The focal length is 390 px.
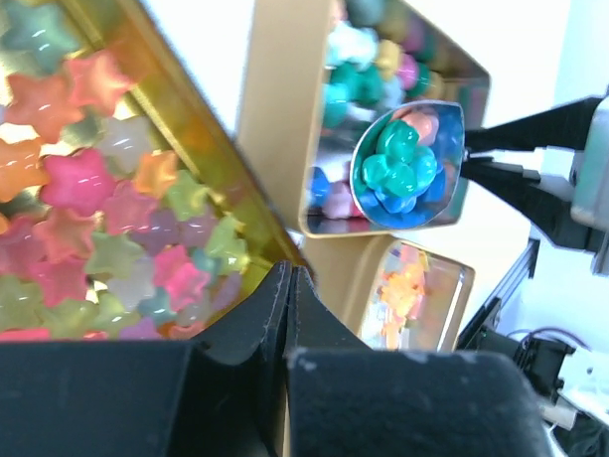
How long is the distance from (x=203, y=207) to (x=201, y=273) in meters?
0.031

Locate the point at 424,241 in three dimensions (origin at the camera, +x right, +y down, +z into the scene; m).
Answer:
(0.118, 0.013, 0.384)

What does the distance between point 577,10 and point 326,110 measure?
2.038 ft

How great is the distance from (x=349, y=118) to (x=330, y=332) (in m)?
0.177

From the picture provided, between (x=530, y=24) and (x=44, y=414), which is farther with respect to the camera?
(x=530, y=24)

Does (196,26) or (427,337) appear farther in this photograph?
(427,337)

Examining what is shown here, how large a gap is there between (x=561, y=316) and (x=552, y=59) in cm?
52.3

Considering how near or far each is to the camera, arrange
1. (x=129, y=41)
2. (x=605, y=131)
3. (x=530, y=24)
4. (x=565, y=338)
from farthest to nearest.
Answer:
1. (x=565, y=338)
2. (x=530, y=24)
3. (x=605, y=131)
4. (x=129, y=41)

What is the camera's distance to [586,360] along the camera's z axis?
0.485 metres

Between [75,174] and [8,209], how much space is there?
0.022 m

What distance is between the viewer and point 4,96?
0.378 ft

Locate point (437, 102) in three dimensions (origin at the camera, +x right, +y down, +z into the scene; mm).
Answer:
(78, -74, 229)

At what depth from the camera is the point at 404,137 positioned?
226 millimetres

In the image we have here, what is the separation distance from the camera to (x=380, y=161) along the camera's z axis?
0.743 feet

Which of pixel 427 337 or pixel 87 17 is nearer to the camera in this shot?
pixel 87 17

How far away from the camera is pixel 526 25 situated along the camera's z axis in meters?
0.454

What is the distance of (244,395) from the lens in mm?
49

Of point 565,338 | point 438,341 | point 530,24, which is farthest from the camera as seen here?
point 565,338

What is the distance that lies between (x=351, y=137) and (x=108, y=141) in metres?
0.146

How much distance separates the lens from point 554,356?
1.693 feet

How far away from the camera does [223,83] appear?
17.9 cm

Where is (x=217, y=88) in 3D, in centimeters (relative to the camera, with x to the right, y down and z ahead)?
(-4.0, -6.3, 17.7)

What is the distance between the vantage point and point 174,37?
0.516ft
